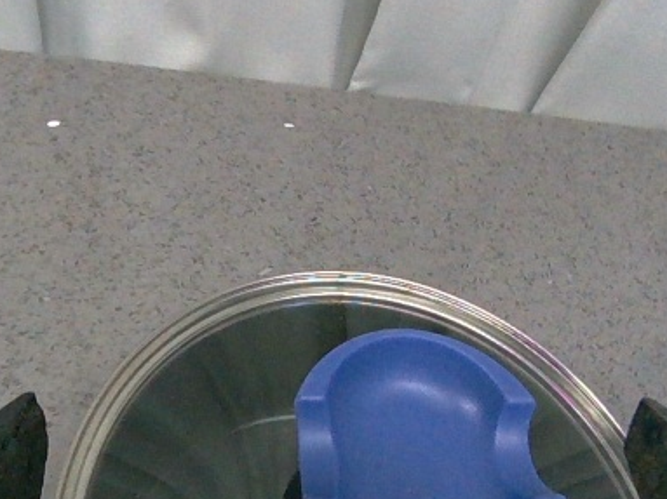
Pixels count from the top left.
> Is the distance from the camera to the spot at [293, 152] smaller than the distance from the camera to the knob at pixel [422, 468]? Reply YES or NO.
NO
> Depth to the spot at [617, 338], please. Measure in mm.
It's 364 millimetres away.
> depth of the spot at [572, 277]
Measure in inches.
It's 15.2 inches away.
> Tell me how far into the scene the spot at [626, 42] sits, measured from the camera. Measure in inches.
Somewhere near 17.3 inches.
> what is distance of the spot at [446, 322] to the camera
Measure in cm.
The depth is 22.9 centimetres.
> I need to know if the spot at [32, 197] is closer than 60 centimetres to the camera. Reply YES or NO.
YES
